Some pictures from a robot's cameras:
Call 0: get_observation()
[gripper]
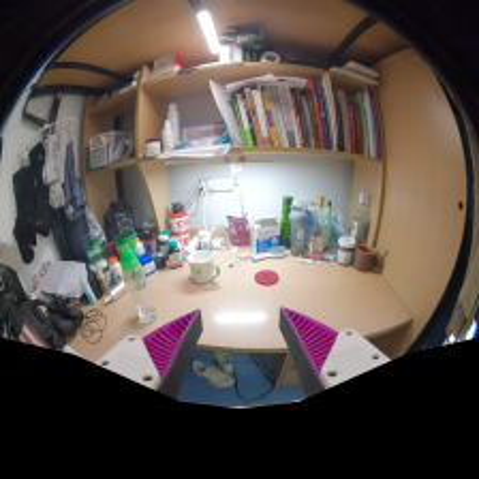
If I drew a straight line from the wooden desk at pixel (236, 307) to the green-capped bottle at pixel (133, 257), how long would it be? 13.0 inches.
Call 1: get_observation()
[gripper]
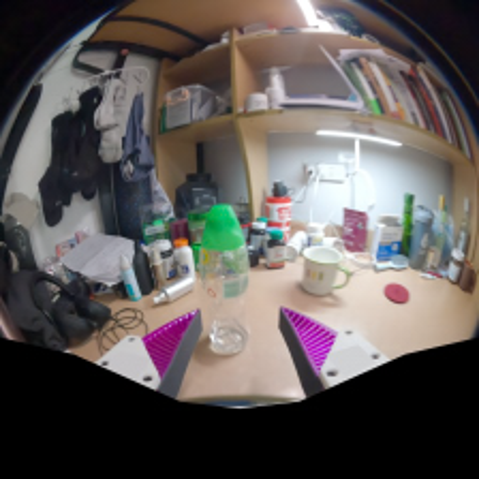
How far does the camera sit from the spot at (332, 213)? 30.6 inches.
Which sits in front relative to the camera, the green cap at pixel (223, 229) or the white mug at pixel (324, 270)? The green cap.
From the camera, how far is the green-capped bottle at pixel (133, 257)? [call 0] 16.2 inches.
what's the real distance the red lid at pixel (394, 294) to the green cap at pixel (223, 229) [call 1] 18.3 inches.
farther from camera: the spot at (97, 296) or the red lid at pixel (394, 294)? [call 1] The spot at (97, 296).
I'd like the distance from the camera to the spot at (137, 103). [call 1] 17.3 inches.
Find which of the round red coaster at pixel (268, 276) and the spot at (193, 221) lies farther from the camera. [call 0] The spot at (193, 221).
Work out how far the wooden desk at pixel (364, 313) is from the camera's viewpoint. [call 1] 12.3 inches.
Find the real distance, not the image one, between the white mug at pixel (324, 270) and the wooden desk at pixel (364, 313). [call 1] 5.6 inches.
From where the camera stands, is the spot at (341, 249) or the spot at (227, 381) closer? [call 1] The spot at (227, 381).
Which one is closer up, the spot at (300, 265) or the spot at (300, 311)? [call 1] The spot at (300, 311).
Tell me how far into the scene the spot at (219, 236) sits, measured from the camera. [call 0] 38.4 inches.
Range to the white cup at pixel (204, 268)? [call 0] 24.9 inches.
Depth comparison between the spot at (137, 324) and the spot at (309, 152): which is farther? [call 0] The spot at (309, 152).
